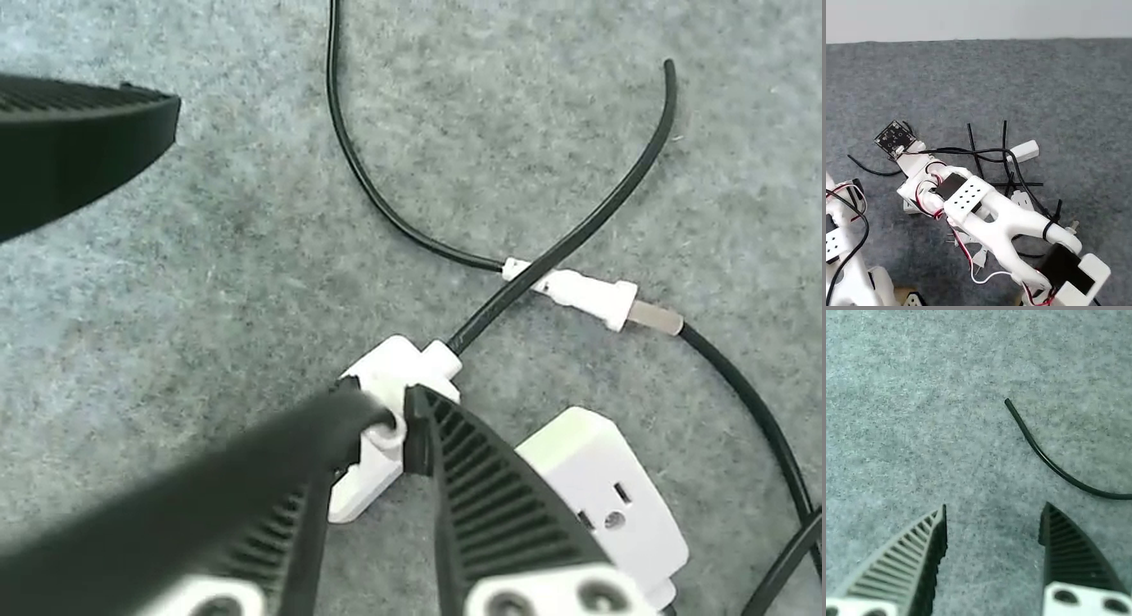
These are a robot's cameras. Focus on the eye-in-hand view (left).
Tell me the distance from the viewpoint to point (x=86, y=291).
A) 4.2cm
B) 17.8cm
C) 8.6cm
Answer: B) 17.8cm
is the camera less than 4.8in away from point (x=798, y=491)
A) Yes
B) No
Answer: B) No
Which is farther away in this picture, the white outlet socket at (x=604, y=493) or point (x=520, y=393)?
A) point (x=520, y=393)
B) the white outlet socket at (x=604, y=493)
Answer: A) point (x=520, y=393)
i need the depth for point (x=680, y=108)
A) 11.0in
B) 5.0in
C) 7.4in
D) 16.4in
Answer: C) 7.4in
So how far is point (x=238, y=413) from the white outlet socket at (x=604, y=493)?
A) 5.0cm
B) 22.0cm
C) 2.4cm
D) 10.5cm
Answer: D) 10.5cm
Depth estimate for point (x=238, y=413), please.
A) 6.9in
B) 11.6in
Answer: A) 6.9in
